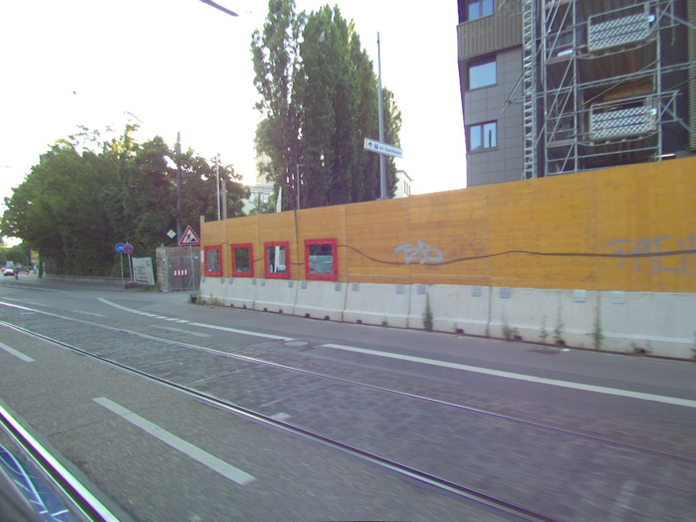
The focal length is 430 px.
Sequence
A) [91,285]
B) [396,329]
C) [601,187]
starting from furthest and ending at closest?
[91,285] → [396,329] → [601,187]

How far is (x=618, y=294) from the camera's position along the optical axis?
7006 mm

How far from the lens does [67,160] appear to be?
33.5 metres

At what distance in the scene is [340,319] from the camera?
11.3 meters

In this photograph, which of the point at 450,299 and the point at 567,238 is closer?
the point at 567,238

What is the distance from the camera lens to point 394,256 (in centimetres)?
1031

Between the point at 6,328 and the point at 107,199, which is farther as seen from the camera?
the point at 107,199

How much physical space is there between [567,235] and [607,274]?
0.92m

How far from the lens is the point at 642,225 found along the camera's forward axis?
673cm

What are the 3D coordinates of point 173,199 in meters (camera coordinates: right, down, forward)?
(-11.35, -3.87, 28.95)

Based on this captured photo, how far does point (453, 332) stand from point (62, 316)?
12.7m

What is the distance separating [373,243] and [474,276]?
2.80 m

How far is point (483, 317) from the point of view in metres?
8.66

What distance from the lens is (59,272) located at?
179ft

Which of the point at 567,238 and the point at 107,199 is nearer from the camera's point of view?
the point at 567,238

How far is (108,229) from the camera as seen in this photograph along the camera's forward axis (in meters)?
39.1

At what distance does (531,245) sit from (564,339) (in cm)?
175

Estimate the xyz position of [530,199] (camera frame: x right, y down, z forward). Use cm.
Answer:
(340, -111, 791)

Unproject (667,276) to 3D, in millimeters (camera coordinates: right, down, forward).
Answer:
(5005, 242, 6554)

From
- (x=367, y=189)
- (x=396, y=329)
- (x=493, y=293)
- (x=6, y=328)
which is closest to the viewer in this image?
(x=493, y=293)

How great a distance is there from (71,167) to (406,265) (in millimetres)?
33395

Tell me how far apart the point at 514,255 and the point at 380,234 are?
339 centimetres

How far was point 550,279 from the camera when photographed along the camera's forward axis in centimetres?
780
